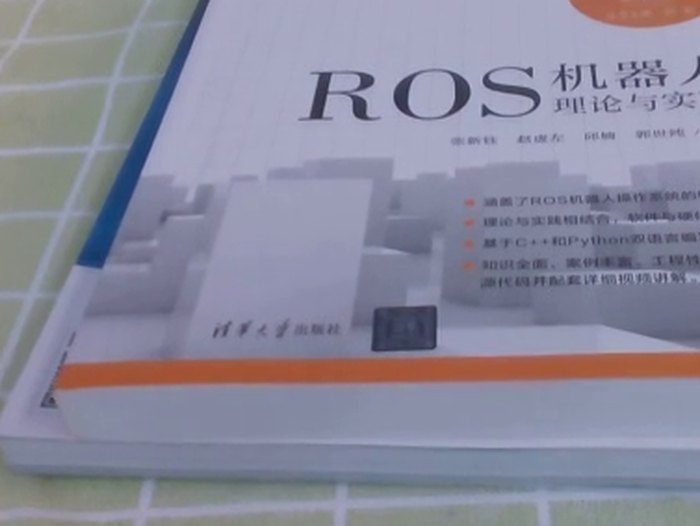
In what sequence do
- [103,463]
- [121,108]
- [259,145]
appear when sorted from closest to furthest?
[103,463] < [259,145] < [121,108]

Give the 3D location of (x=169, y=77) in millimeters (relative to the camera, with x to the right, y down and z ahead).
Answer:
(-60, -62, 383)

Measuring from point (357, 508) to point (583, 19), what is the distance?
17.9 cm

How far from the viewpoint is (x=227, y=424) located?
275mm

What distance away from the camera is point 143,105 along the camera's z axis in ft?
1.377

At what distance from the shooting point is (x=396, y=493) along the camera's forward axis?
27.4 cm

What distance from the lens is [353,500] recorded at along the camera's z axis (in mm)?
275

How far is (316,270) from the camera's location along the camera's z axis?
0.290m

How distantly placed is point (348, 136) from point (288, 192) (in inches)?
1.14

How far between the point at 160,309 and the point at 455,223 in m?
0.079

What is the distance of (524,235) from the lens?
286mm

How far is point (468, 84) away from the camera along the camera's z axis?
344 mm

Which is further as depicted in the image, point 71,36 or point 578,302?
point 71,36

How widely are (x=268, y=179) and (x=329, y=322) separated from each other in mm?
64

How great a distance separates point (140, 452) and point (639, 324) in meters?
0.127

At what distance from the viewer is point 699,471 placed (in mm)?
252

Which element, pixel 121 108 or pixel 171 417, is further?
pixel 121 108

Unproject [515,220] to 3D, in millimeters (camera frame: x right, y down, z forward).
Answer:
(43, -11, 291)

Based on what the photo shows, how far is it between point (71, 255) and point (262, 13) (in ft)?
0.358

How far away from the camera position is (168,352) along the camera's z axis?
0.919ft

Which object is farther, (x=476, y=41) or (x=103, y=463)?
(x=476, y=41)

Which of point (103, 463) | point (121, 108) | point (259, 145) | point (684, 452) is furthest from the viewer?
point (121, 108)

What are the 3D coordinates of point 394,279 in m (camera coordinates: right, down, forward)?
(0.011, 0.004, 0.283)
